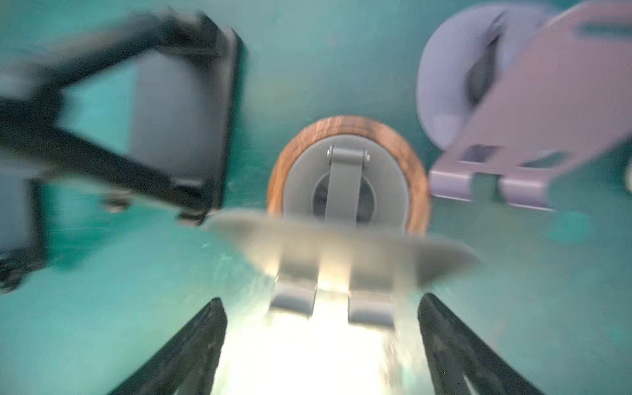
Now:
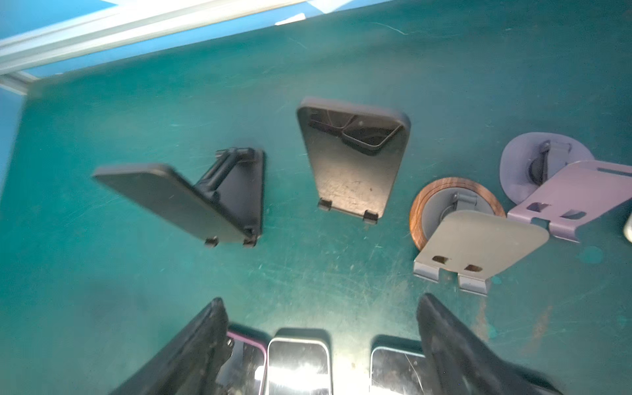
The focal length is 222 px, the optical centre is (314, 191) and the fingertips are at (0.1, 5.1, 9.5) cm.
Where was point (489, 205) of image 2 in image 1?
[395, 161]
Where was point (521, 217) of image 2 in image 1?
[453, 175]
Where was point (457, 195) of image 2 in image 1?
[330, 151]
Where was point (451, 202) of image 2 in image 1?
[326, 164]
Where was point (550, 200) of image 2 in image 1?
[500, 136]
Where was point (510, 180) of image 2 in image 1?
[435, 107]
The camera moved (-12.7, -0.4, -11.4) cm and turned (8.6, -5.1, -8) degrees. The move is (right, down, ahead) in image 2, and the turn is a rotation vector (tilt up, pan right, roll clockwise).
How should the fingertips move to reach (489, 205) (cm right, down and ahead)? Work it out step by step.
In image 1: (395, 161)
Lens distortion: small
Corrected for the turn = (395, 161) rotated by (-8.6, 5.1, 8) degrees = (419, 207)
Disparity in x = 419 - 489 = -70 px
Pixels from centre = 419 - 314 = 105 px
Depth = (focal length * move right - pixels from centre * move ahead) / disparity = (222 * (-12.7) - 105 * (-11.4)) / (-70) = (-2819.4 - (-1197)) / (-70) = -1622.4 / (-70) = 23.2 cm
Right of the camera = (x - centre x) * depth / focal length = (489 - 314) * 23.2 / 222 = 18.3 cm
Down from the camera = (y - centre y) * depth / focal length = (205 - 191) * 23.2 / 222 = 1.5 cm
From the fingertips = (right, down, depth) - fingertips = (18.3, 1.5, 23.2) - (0.1, 5.1, 9.5) = (18.2, -3.6, 13.7) cm
If I closed now, would that point be between the fingertips? no
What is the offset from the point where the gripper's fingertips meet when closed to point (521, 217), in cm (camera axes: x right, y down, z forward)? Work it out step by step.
In image 1: (453, 175)
Lens distortion: small
Corrected for the turn = (453, 175) rotated by (-8.6, 5.1, 8) degrees = (482, 231)
Disparity in x = 482 - 521 = -39 px
Pixels from centre = 482 - 314 = 168 px
Depth = (focal length * move right - pixels from centre * move ahead) / disparity = (222 * (-12.7) - 168 * (-11.4)) / (-39) = (-2819.4 - (-1915.2)) / (-39) = -904.2 / (-39) = 23.2 cm
Right of the camera: about 21.7 cm
Down from the camera: about 2.5 cm
From the fingertips = (right, down, depth) - fingertips = (21.7, 2.5, 23.2) - (0.1, 5.1, 9.5) = (21.6, -2.6, 13.7) cm
If I closed now, would that point be between the fingertips? no
